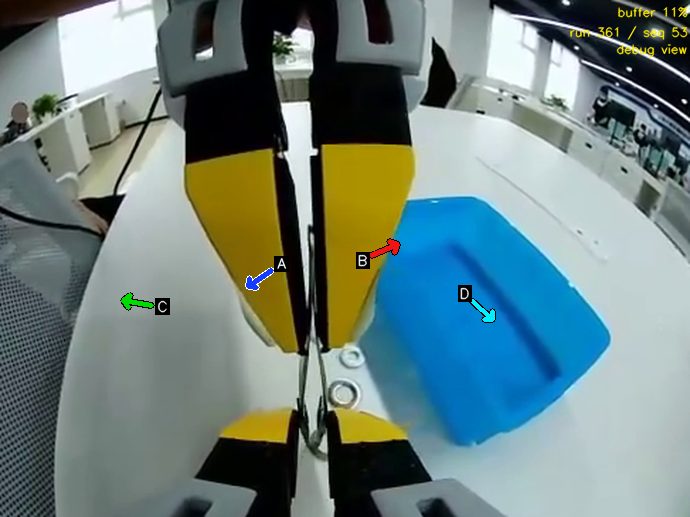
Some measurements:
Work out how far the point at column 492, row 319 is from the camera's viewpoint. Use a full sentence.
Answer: Along the camera's viewing axis, the point at column 492, row 319 is 0.205 m out.
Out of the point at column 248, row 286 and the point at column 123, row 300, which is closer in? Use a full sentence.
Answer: Comparing how far the point at column 248, row 286 and the point at column 123, row 300 are from the camera, the nearer is the point at column 248, row 286.
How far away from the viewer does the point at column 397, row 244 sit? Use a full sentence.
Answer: From where the picture was taken, the point at column 397, row 244 is about 0.235 m away.
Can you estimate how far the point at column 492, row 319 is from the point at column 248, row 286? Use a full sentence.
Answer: From the point at column 248, row 286 to the point at column 492, row 319 it is 0.198 m.
